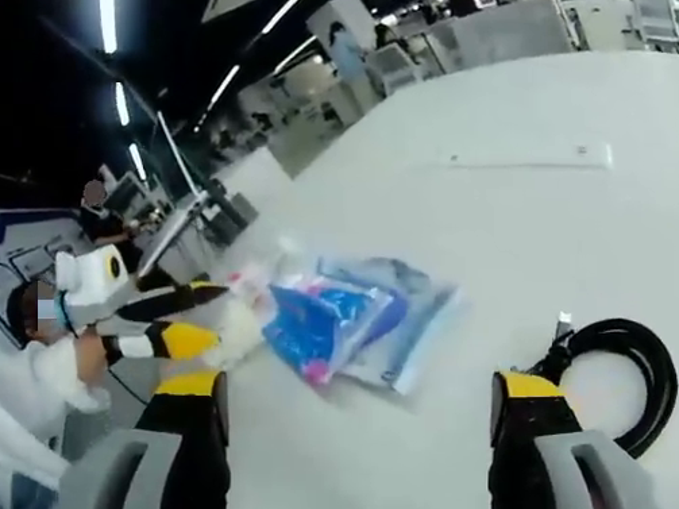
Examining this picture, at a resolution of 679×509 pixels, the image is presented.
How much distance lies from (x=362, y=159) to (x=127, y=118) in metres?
4.514

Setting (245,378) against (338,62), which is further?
(338,62)

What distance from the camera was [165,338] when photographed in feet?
0.633

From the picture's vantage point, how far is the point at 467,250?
0.264 metres

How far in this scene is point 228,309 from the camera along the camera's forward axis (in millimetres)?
325

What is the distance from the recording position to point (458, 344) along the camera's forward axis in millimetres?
204

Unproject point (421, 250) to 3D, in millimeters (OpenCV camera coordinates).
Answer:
(90, -4, 303)

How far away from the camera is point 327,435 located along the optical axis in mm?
208

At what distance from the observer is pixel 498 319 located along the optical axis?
19.6cm

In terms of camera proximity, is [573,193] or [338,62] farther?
[338,62]

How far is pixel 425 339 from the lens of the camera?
200 mm

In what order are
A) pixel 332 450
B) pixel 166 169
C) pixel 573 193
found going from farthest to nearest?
pixel 166 169 → pixel 573 193 → pixel 332 450

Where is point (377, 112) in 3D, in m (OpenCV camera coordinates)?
(0.123, -0.475, 0.869)

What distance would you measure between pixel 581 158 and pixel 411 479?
0.374m

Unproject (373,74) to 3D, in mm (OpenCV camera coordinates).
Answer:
(401, -2255, 3062)

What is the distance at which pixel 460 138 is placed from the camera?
0.431m

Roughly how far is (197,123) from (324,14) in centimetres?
298.9

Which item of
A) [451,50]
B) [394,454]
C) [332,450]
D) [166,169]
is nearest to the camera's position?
[394,454]

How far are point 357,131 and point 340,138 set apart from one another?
68 mm

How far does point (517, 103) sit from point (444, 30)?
2190mm

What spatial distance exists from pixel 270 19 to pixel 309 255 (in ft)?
16.640

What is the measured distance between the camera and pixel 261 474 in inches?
8.06
